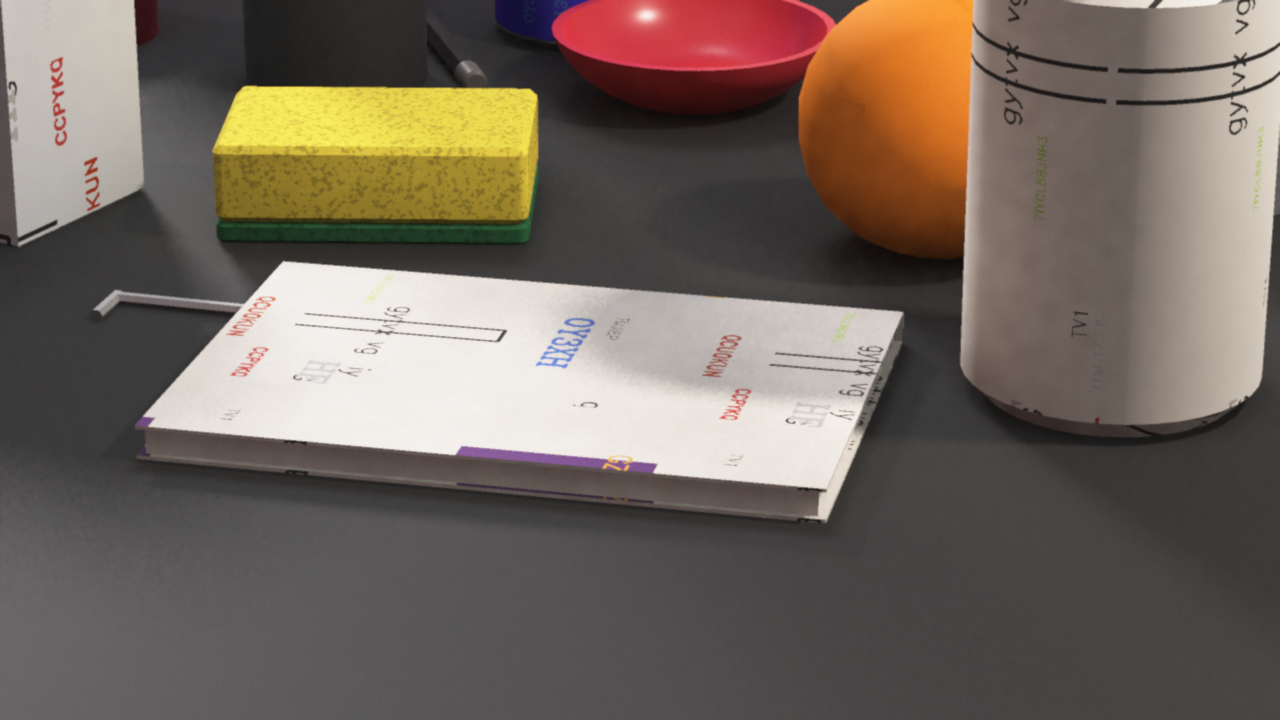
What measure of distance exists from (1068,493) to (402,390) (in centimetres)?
17.1

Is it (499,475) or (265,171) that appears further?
(265,171)

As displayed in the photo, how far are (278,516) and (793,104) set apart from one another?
0.35 meters

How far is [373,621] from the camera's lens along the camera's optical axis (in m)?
0.81

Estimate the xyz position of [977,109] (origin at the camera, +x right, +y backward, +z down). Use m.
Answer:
(0.085, -0.895, -0.063)

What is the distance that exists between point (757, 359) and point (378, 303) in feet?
0.36

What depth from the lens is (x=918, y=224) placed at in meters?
0.99

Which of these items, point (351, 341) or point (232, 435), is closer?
point (232, 435)

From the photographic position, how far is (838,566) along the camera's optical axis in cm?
83.3

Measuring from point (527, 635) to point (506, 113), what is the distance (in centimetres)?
28.5

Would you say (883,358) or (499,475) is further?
(883,358)

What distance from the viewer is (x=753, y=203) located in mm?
1065

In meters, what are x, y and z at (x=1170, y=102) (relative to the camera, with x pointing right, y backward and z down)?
(0.128, -0.863, -0.062)

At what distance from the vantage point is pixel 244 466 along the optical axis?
884 millimetres

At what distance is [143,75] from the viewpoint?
1.18 metres

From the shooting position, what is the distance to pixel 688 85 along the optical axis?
43.92 inches

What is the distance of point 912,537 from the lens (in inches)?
33.36
